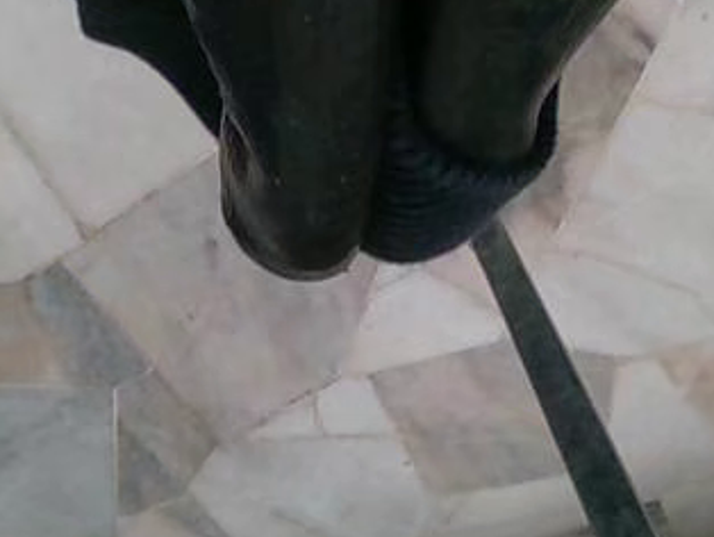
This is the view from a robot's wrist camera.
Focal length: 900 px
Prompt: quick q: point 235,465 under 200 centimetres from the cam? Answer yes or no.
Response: yes

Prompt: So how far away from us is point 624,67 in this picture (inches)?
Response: around 32.5 inches

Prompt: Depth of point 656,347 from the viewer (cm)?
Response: around 103.9 centimetres

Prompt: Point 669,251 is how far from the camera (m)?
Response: around 0.958 metres

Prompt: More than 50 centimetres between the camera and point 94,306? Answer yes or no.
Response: yes

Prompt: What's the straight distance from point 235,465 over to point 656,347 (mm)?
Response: around 505 millimetres

